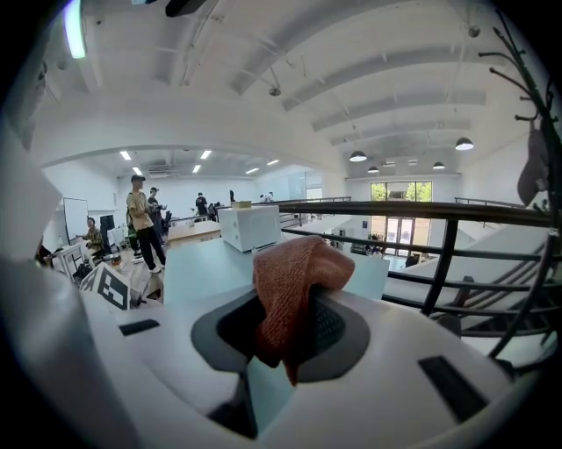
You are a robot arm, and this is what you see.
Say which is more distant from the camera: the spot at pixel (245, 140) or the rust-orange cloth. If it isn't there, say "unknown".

The spot at pixel (245, 140)

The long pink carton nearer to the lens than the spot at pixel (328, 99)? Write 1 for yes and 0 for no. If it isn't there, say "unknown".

unknown

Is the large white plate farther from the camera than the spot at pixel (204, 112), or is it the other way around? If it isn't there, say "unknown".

unknown

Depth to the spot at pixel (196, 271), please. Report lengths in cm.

About 56 centimetres

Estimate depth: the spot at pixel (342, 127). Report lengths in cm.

About 393 centimetres

